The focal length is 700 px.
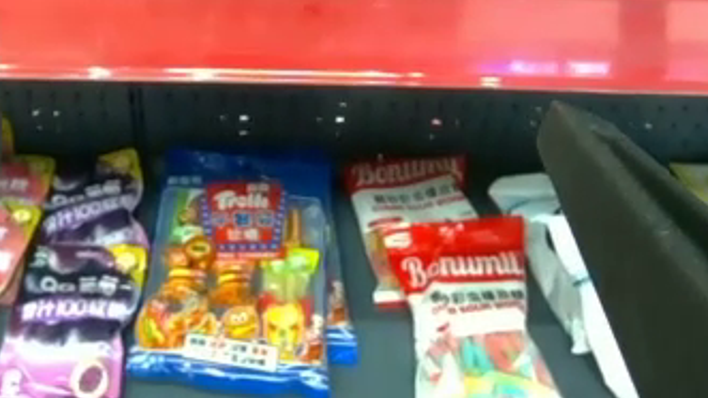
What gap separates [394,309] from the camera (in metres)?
0.603

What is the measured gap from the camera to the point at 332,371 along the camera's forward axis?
561mm

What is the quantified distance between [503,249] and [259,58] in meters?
0.416

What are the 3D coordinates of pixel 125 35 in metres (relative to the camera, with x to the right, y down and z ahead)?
(-0.078, -0.056, 0.231)

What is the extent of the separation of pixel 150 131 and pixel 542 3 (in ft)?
1.495

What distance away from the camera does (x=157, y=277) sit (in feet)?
1.806

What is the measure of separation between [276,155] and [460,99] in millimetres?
171

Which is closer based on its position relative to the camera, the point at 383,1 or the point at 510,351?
the point at 383,1

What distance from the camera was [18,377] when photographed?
497 mm

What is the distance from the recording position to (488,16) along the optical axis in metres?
0.249

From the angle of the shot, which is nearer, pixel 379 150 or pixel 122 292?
pixel 122 292

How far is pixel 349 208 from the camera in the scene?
2.142ft

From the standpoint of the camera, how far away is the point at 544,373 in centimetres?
58.1

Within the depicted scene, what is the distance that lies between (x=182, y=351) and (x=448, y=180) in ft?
0.943

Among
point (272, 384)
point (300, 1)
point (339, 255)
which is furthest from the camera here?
point (339, 255)

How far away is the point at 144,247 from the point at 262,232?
0.100 metres

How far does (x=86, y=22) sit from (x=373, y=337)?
1.344 ft

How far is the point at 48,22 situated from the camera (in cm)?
22.5

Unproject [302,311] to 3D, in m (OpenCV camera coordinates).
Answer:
(-0.041, 0.087, 0.554)

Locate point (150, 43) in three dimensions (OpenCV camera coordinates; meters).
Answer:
(-0.070, -0.053, 0.233)

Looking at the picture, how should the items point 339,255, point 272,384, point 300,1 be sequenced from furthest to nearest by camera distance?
point 339,255 → point 272,384 → point 300,1

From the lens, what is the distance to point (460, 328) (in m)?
0.575
